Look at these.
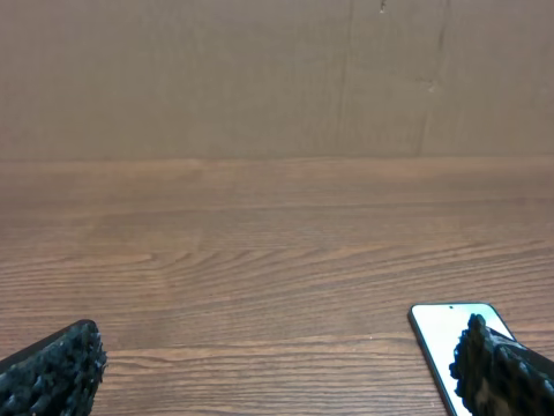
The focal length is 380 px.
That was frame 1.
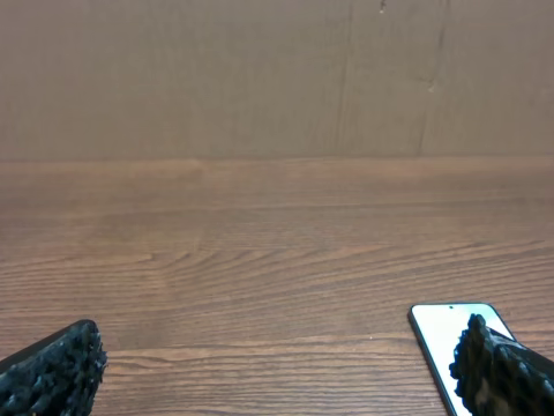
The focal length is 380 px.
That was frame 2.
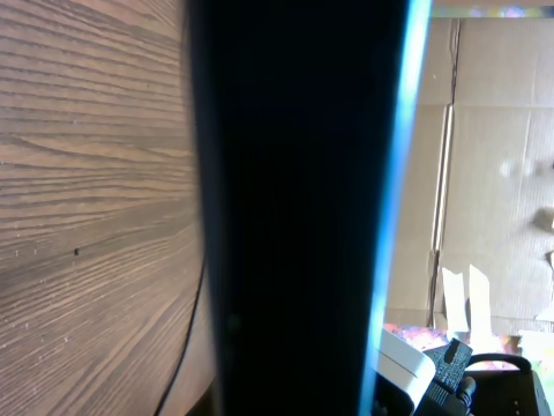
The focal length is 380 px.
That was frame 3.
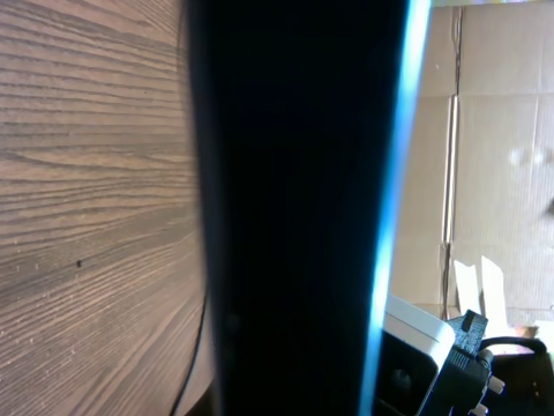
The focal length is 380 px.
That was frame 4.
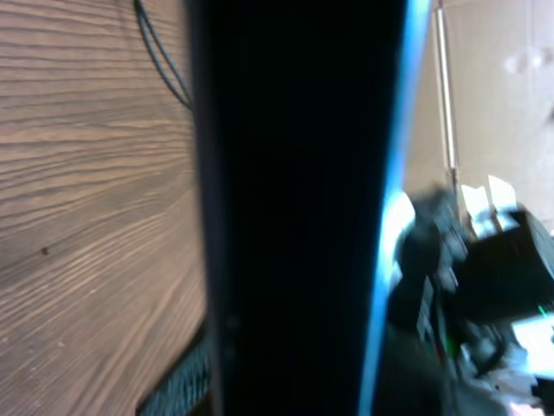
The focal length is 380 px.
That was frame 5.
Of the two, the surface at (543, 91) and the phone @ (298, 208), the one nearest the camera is the phone @ (298, 208).
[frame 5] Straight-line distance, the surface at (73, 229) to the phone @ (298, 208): 249 millimetres.
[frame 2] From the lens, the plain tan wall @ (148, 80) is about 542 millimetres away.
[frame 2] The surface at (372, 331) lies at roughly 308 millimetres from the camera.
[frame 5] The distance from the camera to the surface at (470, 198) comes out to 975 millimetres.
